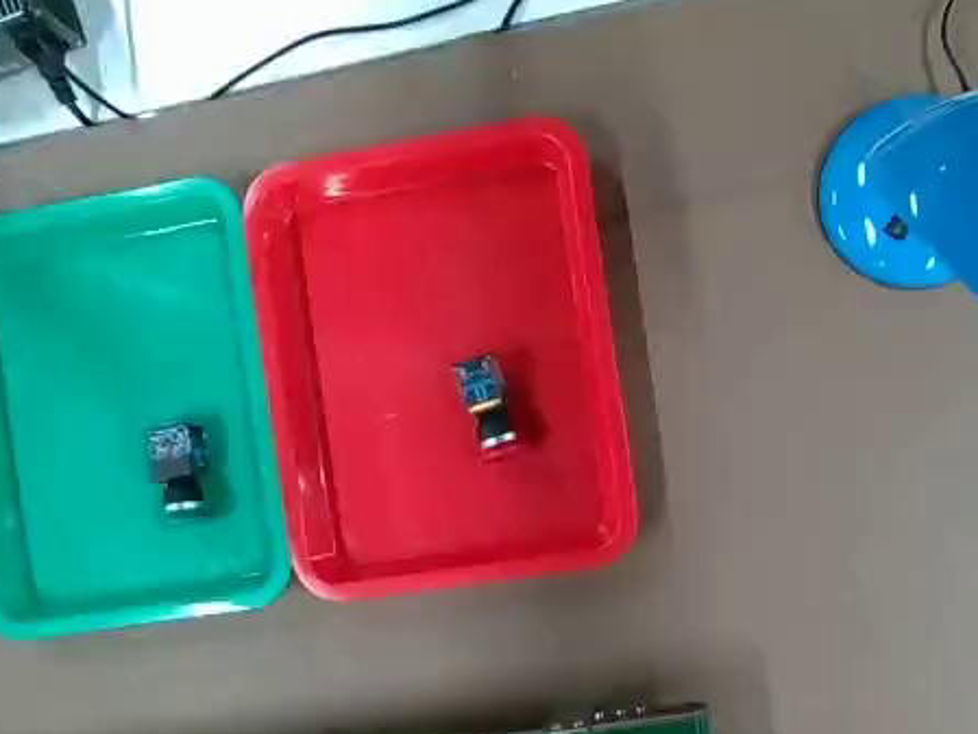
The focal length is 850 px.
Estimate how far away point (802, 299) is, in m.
0.628
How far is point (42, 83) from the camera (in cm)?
67.8
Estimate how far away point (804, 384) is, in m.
0.629
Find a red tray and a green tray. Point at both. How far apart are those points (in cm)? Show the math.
Red tray: pixel (419, 255), depth ≈ 65.1 cm
Green tray: pixel (90, 319), depth ≈ 67.7 cm
Offset across the image ≈ 27.5 cm
Depth offset = 67.7 − 65.1 = 2.6 cm
Total distance = √(offset across the image² + depth offset²) = √(27.5² + 2.6²) = 27.6 cm
